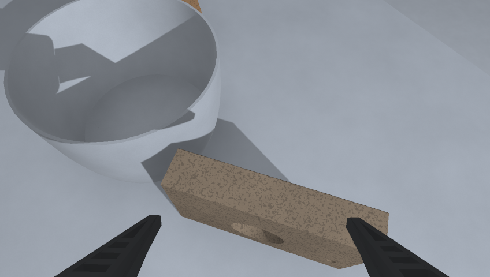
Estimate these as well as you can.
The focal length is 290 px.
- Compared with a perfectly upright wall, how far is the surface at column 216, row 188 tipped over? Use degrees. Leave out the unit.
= 90
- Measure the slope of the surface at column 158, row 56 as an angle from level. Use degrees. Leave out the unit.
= 79
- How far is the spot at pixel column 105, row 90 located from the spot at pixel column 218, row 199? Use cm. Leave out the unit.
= 19.0
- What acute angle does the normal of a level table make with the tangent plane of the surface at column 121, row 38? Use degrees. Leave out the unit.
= 5
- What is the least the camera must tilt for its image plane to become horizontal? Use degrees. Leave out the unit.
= 29
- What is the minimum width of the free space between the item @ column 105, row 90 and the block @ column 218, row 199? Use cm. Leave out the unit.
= 0.8
